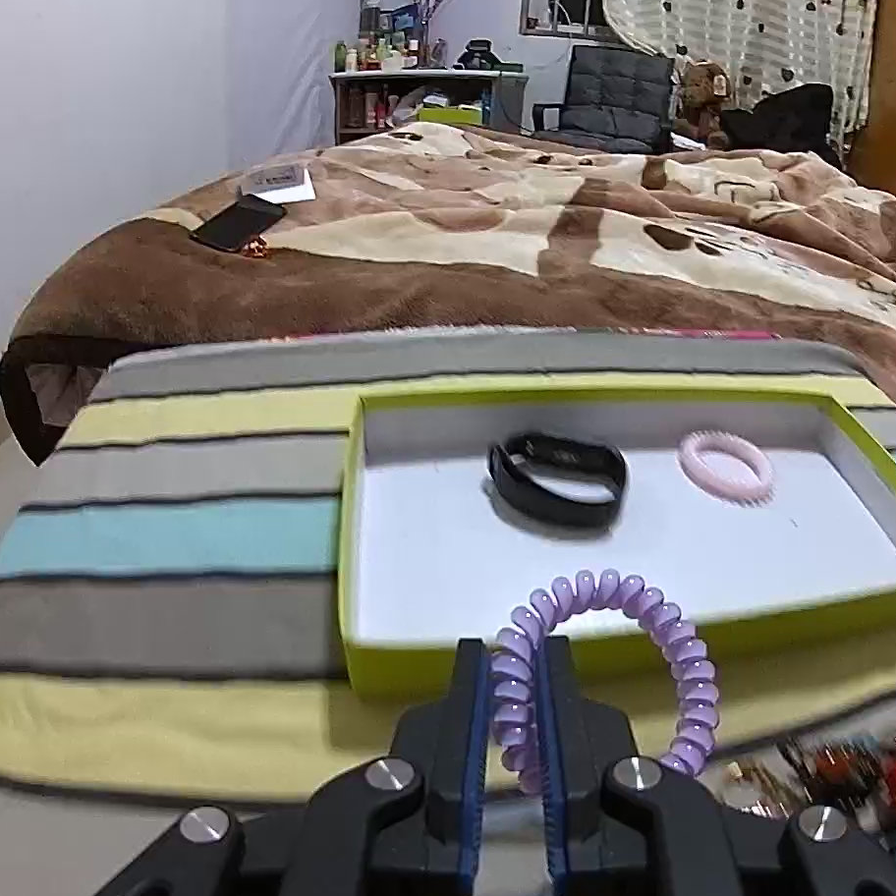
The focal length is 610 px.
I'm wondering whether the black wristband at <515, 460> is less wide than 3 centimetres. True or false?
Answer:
false
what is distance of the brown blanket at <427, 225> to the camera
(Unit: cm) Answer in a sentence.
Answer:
The range from the camera to the brown blanket at <427, 225> is 78.4 centimetres.
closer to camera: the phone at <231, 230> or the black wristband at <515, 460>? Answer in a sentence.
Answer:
Between the phone at <231, 230> and the black wristband at <515, 460>, the lens is nearest to the black wristband.
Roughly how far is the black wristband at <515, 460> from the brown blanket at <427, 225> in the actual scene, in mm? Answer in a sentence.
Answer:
The distance separating the black wristband at <515, 460> and the brown blanket at <427, 225> is roughly 621 millimetres.
